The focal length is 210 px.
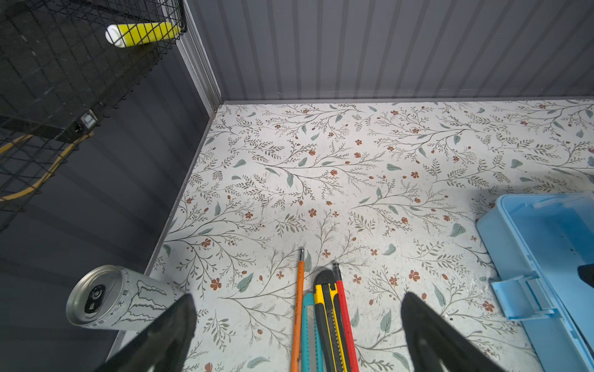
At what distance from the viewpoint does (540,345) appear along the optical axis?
0.275 m

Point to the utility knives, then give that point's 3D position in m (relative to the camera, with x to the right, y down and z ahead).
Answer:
(328, 321), at (0.045, 0.182, 0.301)

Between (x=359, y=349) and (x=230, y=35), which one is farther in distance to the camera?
(x=230, y=35)

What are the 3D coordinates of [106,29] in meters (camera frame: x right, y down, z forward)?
(-0.172, -0.132, 0.188)

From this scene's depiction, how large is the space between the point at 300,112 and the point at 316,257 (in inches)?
14.76

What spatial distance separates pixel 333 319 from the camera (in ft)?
0.995

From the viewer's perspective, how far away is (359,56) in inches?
21.38

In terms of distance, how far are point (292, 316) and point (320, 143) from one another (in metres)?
0.349

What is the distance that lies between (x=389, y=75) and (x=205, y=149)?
52.7cm

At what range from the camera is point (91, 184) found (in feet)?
1.038

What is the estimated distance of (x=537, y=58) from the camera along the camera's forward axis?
0.514 m

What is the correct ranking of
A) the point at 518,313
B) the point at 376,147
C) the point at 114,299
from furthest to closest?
the point at 376,147 > the point at 518,313 > the point at 114,299

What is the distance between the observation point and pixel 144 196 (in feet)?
1.355

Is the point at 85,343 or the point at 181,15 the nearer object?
the point at 181,15

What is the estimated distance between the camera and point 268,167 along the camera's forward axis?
484mm

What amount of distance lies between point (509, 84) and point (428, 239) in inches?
20.69

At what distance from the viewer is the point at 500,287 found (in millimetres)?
309

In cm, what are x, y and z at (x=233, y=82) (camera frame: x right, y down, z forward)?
(-19.1, -28.8, 62.4)
